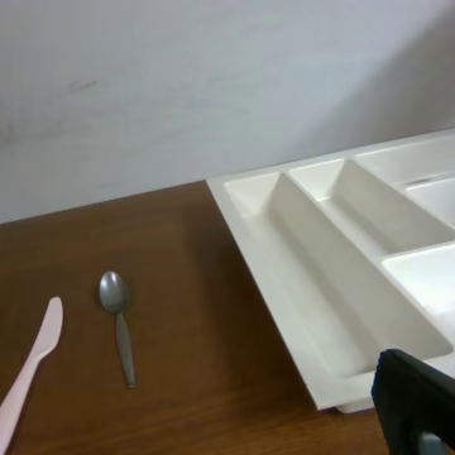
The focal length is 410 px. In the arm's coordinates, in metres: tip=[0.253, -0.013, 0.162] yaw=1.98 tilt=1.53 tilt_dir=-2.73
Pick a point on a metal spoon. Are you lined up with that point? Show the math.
Metal spoon: pixel (113, 291)
Going straight down, the gripper lands: below the picture
Error right in the picture ≈ -0.093 m
Error up in the picture ≈ 0.252 m
Picture right, in the arm's axes = (cos(yaw), sin(yaw)) = (cos(1.98), sin(1.98)) = (-0.398, 0.917)
Picture up, in the arm's axes = (-sin(yaw), cos(yaw)) = (-0.917, -0.398)
Move = error right × picture right + error up × picture up = -0.093 × (-0.398, 0.917) + 0.252 × (-0.917, -0.398) = (-0.194, -0.186) m
Target = tip + move = (0.253, -0.013) + (-0.194, -0.186) = (0.059, -0.199) m
Length of the move = √((-0.194)² + (-0.186)²) = 0.269 m
Lined up (within 0.02 m)? 0.269 ≥ 0.02, so no
